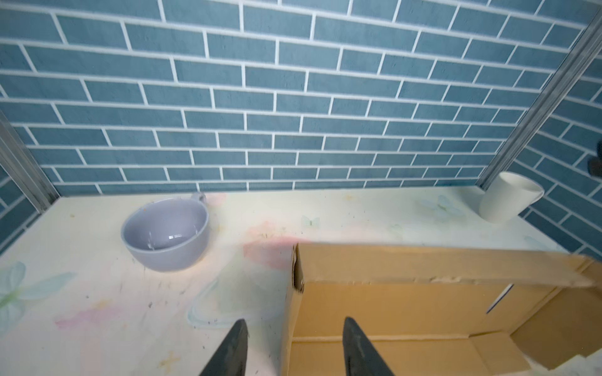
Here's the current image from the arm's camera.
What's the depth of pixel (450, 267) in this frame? about 19 centimetres
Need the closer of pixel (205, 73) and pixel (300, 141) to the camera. pixel (205, 73)
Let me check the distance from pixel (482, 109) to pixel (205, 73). about 70 centimetres
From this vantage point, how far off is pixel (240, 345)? about 8 centimetres
